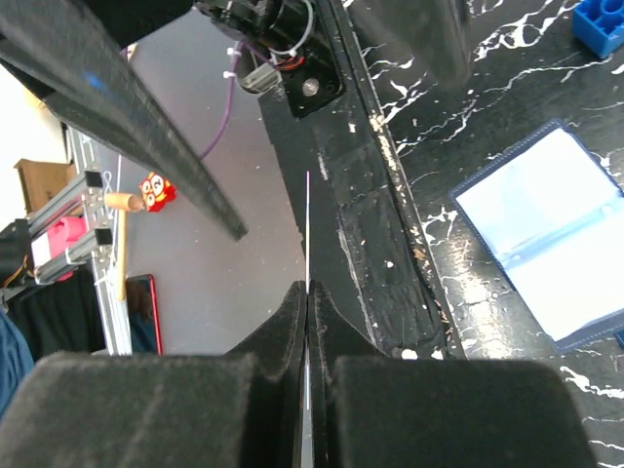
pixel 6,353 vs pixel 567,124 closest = pixel 567,124
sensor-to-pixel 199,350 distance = 543 mm
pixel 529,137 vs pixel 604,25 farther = pixel 529,137
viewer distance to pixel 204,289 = 535 mm
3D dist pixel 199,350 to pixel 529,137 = 477 mm
